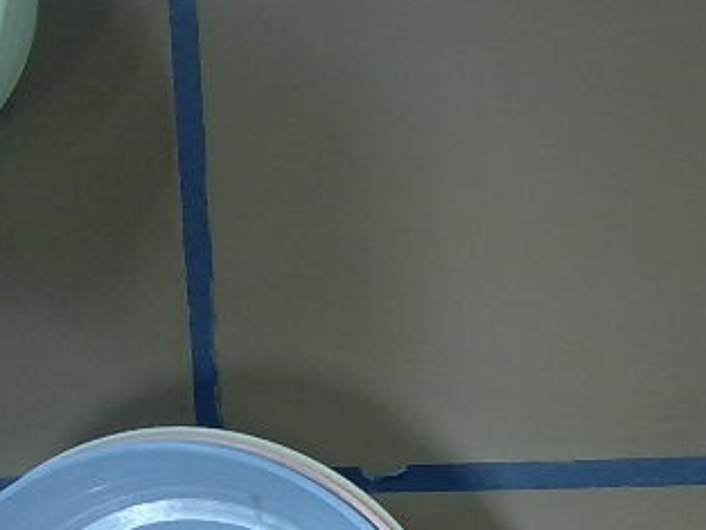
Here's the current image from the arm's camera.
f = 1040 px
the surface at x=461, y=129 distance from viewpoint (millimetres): 361
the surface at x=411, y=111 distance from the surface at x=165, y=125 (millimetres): 88
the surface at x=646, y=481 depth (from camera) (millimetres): 344
